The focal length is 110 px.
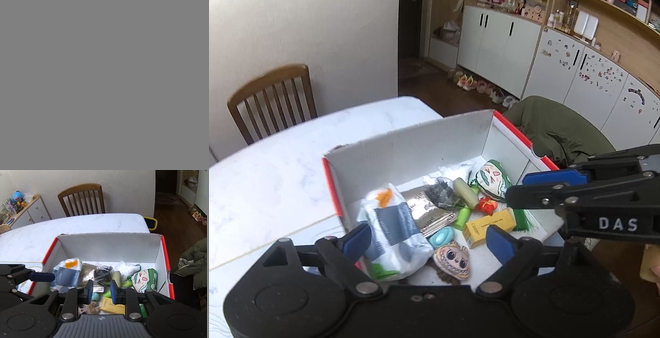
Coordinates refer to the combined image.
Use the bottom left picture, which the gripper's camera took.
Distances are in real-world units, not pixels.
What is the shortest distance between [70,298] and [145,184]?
3.986ft

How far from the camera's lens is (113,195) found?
1.076 m

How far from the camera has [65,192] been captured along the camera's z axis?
952 millimetres

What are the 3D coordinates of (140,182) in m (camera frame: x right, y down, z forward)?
(0.363, -0.709, 0.927)

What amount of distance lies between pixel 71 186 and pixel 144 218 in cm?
86.7

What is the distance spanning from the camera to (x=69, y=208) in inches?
44.13

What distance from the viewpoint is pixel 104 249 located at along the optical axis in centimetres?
30.7

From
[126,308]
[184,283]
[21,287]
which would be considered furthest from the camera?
[184,283]

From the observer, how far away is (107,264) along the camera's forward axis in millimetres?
338

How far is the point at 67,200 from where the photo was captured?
105.1 cm

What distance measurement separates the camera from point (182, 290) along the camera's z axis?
0.496 metres

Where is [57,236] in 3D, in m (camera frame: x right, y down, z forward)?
(-0.126, -0.050, 0.296)

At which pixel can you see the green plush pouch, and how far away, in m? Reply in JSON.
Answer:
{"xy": [145, 280], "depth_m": 0.241}

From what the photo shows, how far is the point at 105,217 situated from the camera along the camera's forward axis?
507 millimetres

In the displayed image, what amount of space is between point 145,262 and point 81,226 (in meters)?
0.316

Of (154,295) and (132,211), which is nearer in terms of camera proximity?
(154,295)

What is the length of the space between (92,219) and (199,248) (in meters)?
0.561

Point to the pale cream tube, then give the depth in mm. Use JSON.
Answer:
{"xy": [117, 276], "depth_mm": 258}

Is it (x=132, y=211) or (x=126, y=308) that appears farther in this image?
(x=132, y=211)

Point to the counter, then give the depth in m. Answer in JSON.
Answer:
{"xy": [72, 226], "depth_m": 0.506}
